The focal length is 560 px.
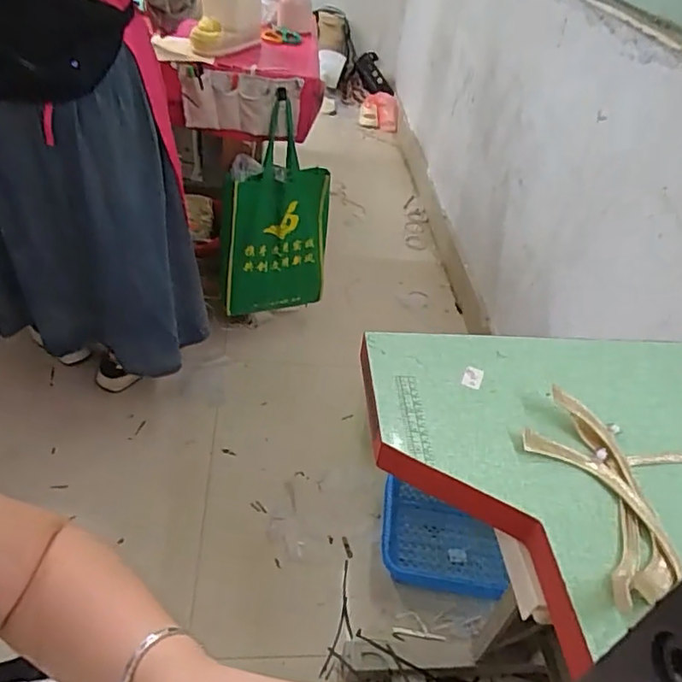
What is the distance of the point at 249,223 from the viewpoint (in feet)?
4.795

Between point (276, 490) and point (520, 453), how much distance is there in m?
0.901

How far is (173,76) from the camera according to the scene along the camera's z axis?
4.168 feet

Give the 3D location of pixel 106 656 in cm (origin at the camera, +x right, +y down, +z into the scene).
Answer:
(-13.4, 18.1, 32.2)

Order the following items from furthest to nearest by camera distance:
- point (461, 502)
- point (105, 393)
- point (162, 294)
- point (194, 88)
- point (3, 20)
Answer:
point (105, 393), point (194, 88), point (162, 294), point (3, 20), point (461, 502)

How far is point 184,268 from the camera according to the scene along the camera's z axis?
4.266ft

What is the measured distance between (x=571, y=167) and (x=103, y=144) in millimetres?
1067

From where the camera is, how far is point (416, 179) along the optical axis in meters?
2.601

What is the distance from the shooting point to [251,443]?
1.443m

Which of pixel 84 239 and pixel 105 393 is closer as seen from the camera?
pixel 84 239

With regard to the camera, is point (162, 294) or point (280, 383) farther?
point (280, 383)

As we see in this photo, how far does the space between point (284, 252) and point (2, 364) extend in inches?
32.97

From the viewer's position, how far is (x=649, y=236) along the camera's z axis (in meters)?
1.054

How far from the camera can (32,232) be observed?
109.7cm

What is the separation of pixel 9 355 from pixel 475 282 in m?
1.433

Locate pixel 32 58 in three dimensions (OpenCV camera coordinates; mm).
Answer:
(-483, -443, 881)

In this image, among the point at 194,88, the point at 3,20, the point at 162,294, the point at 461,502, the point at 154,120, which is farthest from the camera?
the point at 194,88

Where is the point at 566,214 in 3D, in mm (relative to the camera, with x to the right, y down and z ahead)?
(558, -312, 1392)

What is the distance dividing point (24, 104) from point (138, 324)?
0.451 meters

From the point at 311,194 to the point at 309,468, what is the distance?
703 mm

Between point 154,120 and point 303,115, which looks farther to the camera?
point 303,115

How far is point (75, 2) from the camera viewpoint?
2.835ft

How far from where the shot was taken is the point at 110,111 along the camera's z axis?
96.2cm
